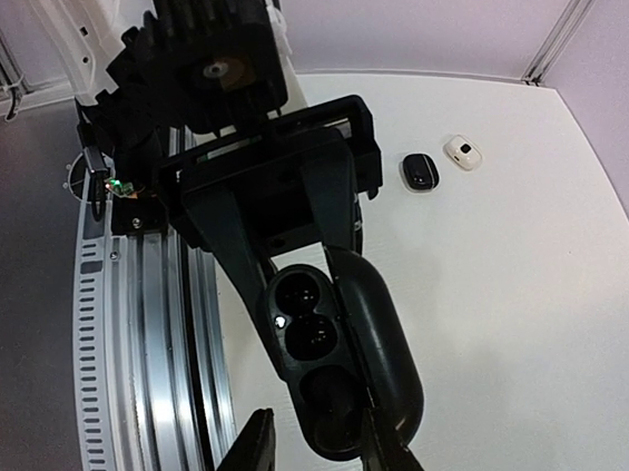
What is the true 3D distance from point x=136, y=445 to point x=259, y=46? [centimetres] Roughly 37.9 cm
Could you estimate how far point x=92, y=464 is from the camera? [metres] Roughly 0.293 m
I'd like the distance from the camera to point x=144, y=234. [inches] Roughly 16.3 in
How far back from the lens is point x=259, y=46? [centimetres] Roughly 9.0 cm
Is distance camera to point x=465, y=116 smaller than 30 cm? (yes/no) No
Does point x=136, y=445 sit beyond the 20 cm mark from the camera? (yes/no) Yes
